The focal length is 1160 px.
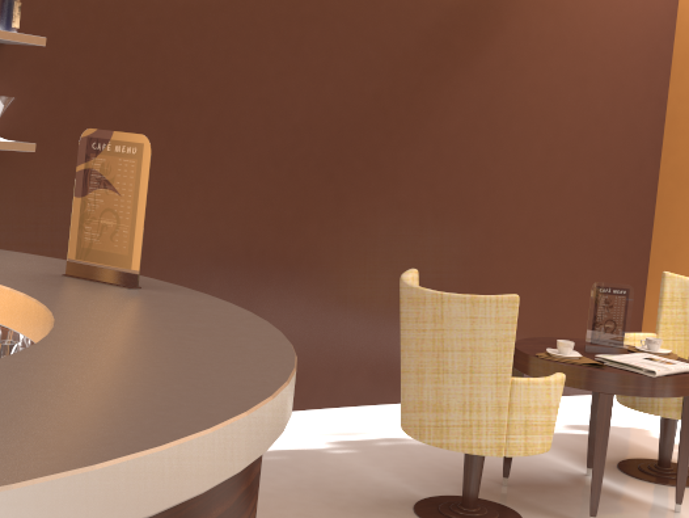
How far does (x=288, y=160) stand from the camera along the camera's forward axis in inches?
235

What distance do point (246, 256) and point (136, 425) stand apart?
13.5 ft

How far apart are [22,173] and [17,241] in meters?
0.29

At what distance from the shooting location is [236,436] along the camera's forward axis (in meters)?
1.90

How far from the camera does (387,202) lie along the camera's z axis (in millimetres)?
6394

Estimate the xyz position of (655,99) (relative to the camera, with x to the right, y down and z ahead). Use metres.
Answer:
(2.00, -1.03, 7.33)

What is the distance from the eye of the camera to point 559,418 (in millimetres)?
7107

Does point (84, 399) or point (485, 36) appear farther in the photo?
point (485, 36)

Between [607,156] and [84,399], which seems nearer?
[84,399]

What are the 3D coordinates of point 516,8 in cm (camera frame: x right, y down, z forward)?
(101, -147, 670)

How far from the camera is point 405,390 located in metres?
4.94

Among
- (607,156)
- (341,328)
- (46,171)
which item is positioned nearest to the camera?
(46,171)

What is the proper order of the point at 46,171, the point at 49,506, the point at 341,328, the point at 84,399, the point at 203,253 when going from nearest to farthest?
the point at 49,506 < the point at 84,399 < the point at 46,171 < the point at 203,253 < the point at 341,328

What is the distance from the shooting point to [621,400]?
19.6 ft

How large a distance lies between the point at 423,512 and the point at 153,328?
2.71m

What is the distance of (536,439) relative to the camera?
479 cm

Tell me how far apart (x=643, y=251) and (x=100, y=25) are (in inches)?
155

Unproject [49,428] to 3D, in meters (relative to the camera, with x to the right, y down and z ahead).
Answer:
(-0.43, 0.24, 1.73)

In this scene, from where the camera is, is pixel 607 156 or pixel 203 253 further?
pixel 607 156

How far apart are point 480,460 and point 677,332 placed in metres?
1.85

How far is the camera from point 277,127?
5.89 m

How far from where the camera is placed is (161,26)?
5.35m

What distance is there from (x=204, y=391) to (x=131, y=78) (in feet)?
11.4
